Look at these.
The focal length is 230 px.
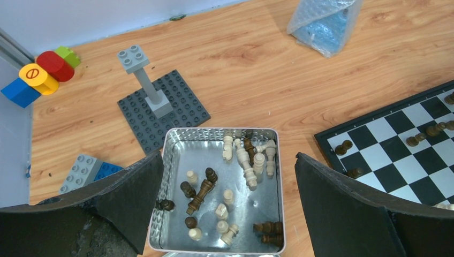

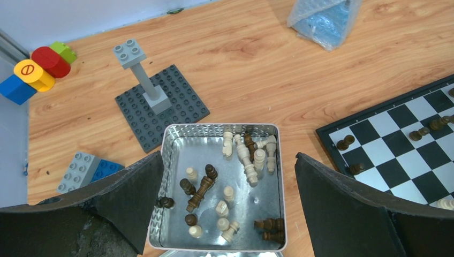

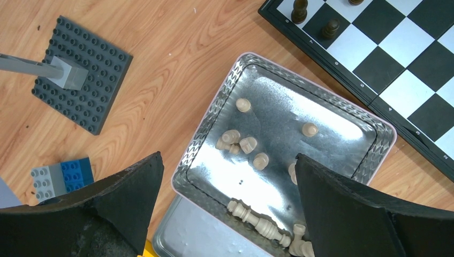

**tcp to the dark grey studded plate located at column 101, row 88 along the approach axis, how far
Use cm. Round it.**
Approx. 17cm

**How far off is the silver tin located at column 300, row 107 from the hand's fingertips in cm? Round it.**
Approx. 15cm

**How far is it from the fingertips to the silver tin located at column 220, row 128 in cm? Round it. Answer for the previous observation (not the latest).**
Approx. 21cm

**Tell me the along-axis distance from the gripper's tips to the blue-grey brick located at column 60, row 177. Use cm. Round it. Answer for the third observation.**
Approx. 8cm

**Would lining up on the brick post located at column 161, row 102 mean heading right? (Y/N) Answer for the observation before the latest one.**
N

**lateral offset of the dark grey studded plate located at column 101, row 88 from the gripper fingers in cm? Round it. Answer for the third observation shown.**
18cm to the left

